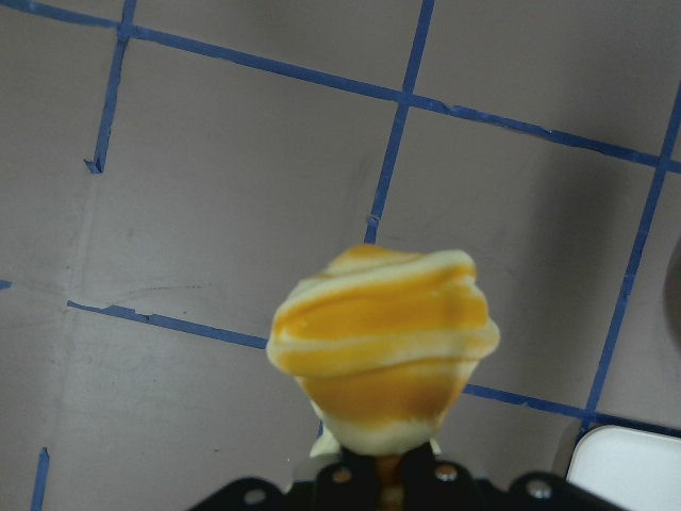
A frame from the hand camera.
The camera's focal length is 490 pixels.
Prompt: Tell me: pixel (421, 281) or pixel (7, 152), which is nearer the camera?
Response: Pixel (421, 281)

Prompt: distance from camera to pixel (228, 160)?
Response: Approx. 42.7 cm

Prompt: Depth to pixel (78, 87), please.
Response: Approx. 41.7 cm

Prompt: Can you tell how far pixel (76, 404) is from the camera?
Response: Approx. 44.6 cm

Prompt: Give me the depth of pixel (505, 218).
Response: Approx. 43.9 cm

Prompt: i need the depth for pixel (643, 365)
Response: Approx. 45.8 cm

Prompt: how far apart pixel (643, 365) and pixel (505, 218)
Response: Approx. 19.1 cm

